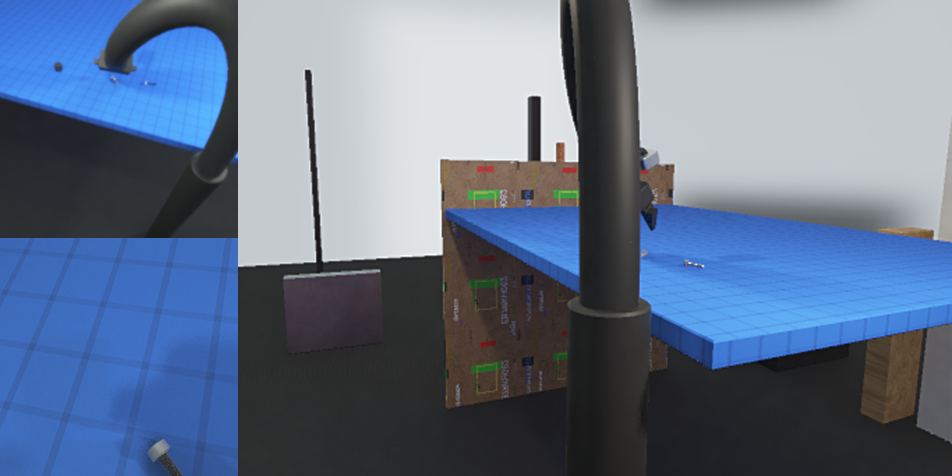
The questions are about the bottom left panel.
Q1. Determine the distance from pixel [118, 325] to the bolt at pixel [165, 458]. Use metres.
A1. 0.087m or so.

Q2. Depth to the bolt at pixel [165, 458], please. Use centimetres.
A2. Its depth is about 14.7cm.

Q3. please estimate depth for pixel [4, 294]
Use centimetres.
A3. Roughly 22.3cm.

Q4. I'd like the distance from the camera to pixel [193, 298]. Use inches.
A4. Approximately 7.3in.

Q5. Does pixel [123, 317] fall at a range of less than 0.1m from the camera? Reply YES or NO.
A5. NO

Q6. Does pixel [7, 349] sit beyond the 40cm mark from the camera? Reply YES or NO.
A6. NO

